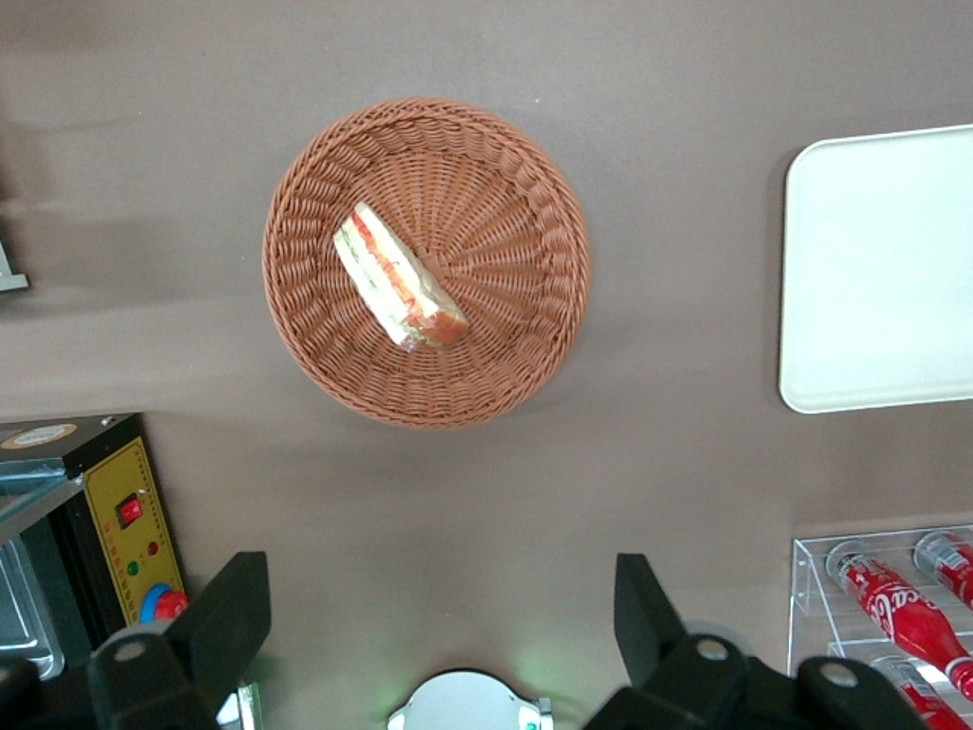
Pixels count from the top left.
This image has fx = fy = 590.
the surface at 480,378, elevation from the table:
2.2 centimetres.
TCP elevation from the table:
44.1 centimetres.
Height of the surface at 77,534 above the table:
13.0 centimetres.
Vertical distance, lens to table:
58.3 centimetres.
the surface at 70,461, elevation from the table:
11.5 centimetres.
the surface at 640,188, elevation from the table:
0.0 centimetres.
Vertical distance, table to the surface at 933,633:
14.4 centimetres.
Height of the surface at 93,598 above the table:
13.0 centimetres.
